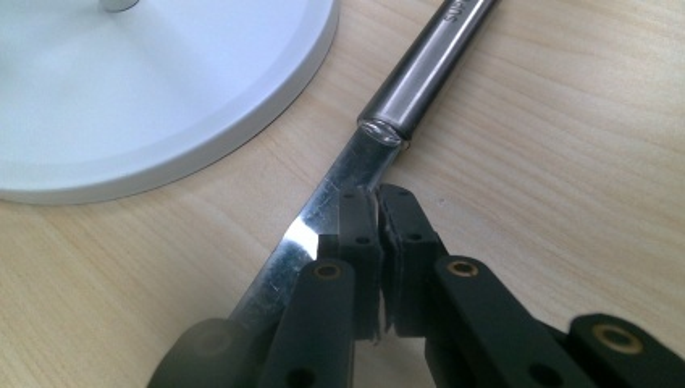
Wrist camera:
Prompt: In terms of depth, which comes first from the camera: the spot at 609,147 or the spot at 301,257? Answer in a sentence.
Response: The spot at 301,257 is closest.

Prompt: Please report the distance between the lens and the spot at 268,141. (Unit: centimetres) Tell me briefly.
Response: Approximately 14.1 cm.

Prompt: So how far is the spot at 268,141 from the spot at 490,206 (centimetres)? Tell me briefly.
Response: 8.7 cm

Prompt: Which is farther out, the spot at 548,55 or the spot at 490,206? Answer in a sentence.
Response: The spot at 548,55 is farther.

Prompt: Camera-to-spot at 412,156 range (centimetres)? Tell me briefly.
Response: Depth: 13.3 cm.

